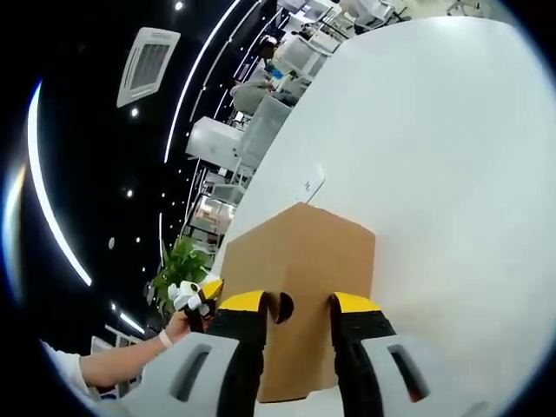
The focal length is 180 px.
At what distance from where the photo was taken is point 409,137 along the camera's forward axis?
160 millimetres

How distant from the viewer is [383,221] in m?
0.168

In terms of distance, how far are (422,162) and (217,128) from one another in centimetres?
558.9

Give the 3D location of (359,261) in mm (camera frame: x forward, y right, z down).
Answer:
(143, 58, 42)

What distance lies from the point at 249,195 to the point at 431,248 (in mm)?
850

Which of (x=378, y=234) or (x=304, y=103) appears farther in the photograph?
(x=304, y=103)

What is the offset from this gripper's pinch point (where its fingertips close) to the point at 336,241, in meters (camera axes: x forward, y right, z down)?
(0.006, 0.024, -0.033)

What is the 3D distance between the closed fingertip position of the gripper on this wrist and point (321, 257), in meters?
0.026

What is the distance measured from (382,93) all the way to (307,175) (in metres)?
0.219

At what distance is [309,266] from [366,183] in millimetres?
140

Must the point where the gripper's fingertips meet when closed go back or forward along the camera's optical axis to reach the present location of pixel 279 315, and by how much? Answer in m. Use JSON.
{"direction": "back", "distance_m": 0.029}

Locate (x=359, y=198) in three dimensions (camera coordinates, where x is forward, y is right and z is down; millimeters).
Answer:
(212, 84, -16)

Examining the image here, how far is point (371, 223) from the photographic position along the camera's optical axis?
0.181 metres

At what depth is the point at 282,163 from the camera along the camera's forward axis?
560mm

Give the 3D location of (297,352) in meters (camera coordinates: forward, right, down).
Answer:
(0.093, 0.005, 0.091)

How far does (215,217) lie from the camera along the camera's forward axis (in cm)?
569.7

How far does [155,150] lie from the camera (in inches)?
124.86

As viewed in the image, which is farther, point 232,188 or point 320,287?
point 232,188

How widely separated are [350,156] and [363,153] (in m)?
0.027

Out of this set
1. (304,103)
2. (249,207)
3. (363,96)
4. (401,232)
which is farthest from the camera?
(249,207)

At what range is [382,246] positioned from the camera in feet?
0.520

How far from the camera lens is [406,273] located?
0.125m

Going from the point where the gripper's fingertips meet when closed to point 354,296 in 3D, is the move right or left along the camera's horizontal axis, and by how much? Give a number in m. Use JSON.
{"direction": "right", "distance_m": 0.029}

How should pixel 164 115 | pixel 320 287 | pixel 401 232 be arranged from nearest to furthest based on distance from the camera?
pixel 320 287, pixel 401 232, pixel 164 115

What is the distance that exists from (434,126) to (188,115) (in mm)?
5530

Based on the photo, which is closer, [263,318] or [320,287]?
[263,318]

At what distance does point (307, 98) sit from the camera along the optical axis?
59.5 cm
